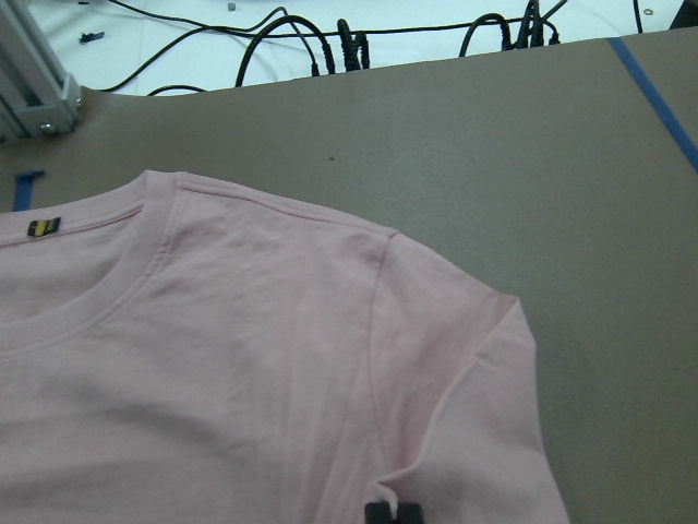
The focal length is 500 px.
Query: From the camera's point of view, which is nearer: the point at column 315, row 127 or the point at column 456, row 335?
Result: point at column 456, row 335
Query: Looking at this photo, what's the depth of the point at column 278, row 201? Measure in millimetres. Leave out the unit.
Result: 293
Query: Would you say the point at column 189, row 134 lies more than 420 mm from where the camera is? Reply YES or NO.
Result: NO.
Query: Could you estimate how far the point at column 632, row 48 is from the camera? Measure in millimetres. Leave out the unit.
Result: 358
Query: Depth estimate for the point at column 48, row 277, please. Measure in millimetres. Leave out the unit.
Result: 270
Query: From where this photo was taken, how far away is the point at column 401, row 418? Measure in millimetres. Leave out the unit.
Result: 222
Query: distance the point at column 401, row 418 and the point at column 315, row 127
Measure in millimetres. Leave out the unit.
Result: 193
